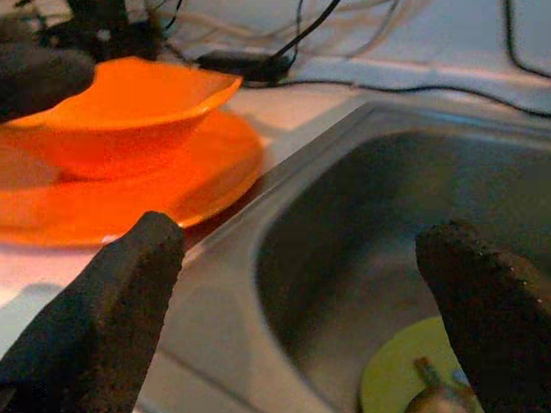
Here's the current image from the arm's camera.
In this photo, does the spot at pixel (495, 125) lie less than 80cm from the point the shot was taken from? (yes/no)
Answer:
Yes.
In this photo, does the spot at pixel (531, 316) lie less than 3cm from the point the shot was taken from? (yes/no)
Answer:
No.
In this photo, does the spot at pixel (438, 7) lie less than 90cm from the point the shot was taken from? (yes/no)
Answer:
Yes.
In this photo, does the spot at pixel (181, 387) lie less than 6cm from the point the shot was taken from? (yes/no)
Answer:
No.
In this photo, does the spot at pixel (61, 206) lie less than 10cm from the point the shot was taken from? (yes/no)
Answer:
No.
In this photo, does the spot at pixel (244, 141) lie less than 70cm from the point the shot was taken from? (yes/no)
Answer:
Yes.
